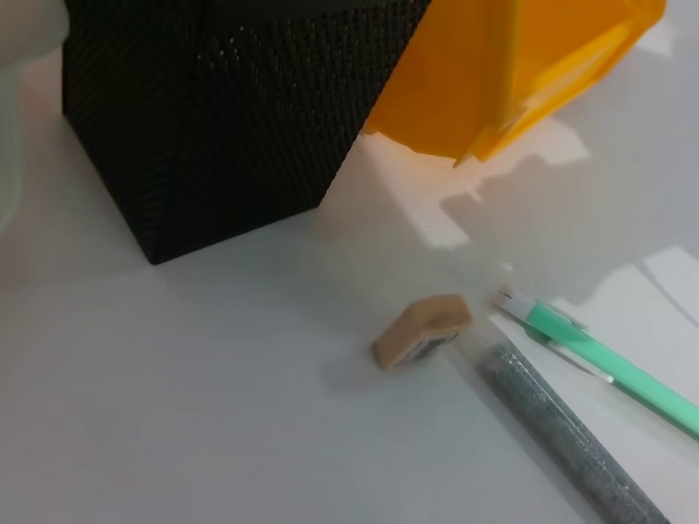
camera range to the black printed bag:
Not in view
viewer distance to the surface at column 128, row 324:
20.9 centimeters
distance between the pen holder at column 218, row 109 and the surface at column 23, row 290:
8.8 centimeters
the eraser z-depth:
20.9 centimeters
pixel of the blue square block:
No blue square block in view
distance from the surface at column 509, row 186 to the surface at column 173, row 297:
16.5 centimeters
